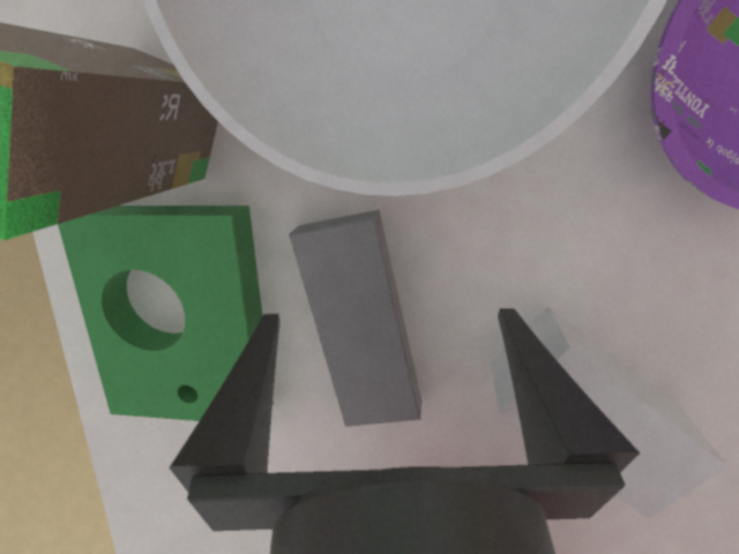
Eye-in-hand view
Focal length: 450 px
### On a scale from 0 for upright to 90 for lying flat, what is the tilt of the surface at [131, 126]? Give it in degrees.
0 deg.

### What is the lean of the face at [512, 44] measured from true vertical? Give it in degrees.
43 deg.

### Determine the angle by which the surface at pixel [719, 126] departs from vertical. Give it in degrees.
90 deg.

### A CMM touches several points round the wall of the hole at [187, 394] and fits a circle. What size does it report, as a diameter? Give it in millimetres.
10 mm.

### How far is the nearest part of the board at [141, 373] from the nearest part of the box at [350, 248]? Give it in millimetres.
21 mm.

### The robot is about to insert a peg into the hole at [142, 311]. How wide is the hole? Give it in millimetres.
38 mm.

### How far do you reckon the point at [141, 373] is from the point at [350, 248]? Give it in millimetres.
116 mm.

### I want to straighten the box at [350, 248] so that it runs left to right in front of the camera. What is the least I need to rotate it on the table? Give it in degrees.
77 deg.

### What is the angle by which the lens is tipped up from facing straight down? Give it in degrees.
22 deg.

